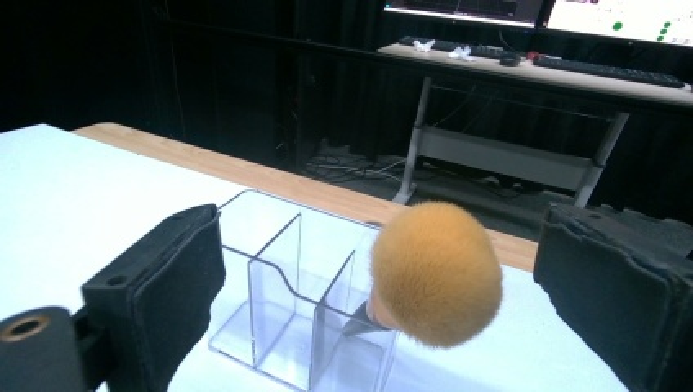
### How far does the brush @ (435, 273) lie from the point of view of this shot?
9.9 cm.

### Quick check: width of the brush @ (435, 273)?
4.0 cm.

